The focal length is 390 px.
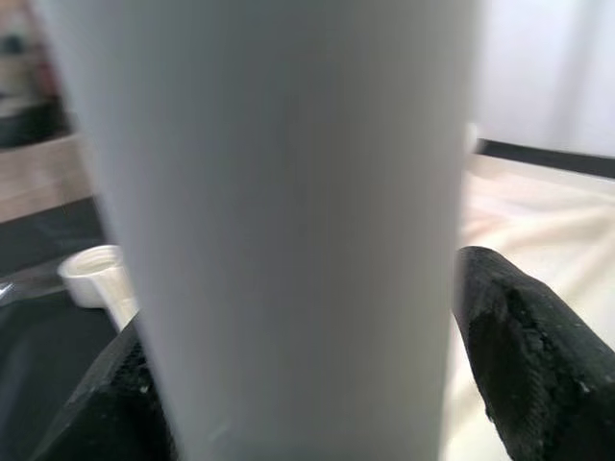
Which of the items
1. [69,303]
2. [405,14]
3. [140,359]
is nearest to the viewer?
[405,14]

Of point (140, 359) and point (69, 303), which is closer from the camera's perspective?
point (140, 359)

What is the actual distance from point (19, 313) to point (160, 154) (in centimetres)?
38.6

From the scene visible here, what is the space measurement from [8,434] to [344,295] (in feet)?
0.954

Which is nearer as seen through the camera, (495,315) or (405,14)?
(405,14)

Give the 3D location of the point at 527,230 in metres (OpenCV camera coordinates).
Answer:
(0.223, 0.004, 0.397)

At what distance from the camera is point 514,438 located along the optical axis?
0.221 ft

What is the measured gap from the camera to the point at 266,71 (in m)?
0.045

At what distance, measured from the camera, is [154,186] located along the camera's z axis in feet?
0.170

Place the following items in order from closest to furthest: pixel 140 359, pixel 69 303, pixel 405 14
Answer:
1. pixel 405 14
2. pixel 140 359
3. pixel 69 303

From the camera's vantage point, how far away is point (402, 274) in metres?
0.065

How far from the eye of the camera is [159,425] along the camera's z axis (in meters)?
0.064

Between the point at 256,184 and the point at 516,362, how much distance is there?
0.054 meters

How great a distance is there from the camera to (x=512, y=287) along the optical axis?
72mm

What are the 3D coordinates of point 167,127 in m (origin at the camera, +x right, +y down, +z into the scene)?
(-0.018, -0.012, 0.048)

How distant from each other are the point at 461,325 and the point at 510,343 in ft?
0.063

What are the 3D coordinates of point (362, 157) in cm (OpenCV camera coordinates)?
(0.6, -0.8, 4.5)

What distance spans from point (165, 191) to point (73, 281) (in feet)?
1.106

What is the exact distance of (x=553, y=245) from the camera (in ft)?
1.215

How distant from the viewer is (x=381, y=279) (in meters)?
0.062

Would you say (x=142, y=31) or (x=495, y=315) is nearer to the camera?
(x=142, y=31)

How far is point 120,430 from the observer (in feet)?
0.194
